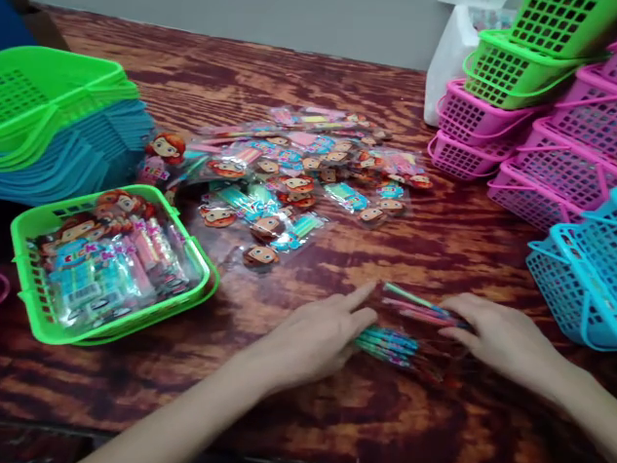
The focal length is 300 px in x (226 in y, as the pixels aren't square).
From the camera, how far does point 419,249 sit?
0.469m

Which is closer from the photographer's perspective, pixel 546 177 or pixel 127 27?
pixel 546 177

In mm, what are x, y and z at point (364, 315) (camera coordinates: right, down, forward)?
(60, 114, 321)

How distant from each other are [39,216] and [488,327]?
1.644 feet

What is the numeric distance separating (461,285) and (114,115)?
555 mm

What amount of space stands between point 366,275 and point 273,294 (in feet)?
0.429

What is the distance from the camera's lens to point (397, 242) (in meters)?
0.476

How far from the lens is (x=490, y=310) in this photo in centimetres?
30.7

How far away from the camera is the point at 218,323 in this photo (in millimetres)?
395

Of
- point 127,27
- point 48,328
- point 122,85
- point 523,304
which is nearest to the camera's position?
point 48,328

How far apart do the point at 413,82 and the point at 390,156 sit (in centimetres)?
53.2

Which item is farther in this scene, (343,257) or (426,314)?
(343,257)

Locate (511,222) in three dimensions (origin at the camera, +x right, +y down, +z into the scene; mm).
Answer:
(375, -22, 519)

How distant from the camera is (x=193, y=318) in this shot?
0.396 m

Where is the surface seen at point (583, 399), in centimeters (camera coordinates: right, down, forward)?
(22.3, 18.0, 23.9)

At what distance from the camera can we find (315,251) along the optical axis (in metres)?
0.455

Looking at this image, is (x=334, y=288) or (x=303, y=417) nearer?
(x=303, y=417)

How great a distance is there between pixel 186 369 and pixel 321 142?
1.615ft

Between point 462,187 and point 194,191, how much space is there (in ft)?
1.640

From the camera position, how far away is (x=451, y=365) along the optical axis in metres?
0.365

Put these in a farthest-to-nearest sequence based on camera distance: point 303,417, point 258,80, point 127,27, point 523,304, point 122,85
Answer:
point 127,27 > point 258,80 > point 523,304 > point 122,85 > point 303,417

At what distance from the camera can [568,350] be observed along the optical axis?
38.8 centimetres

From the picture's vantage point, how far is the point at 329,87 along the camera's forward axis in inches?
31.35
